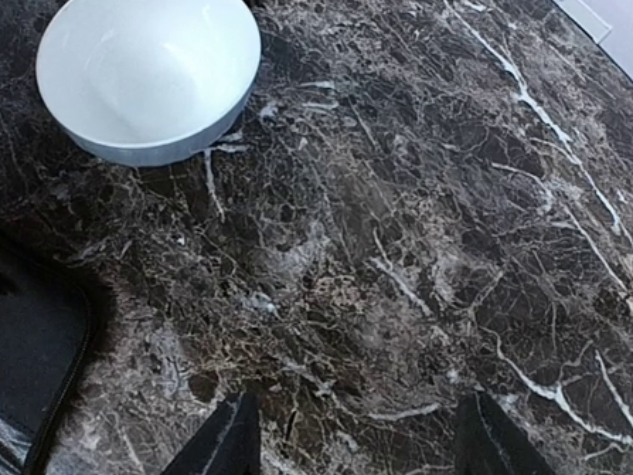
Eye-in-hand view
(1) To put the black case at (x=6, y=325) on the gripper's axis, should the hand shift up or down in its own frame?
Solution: down
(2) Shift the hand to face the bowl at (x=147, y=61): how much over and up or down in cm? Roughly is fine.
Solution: left: 13 / up: 3
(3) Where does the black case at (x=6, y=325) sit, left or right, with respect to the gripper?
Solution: left
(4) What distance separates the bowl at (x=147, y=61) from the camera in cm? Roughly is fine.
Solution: 27
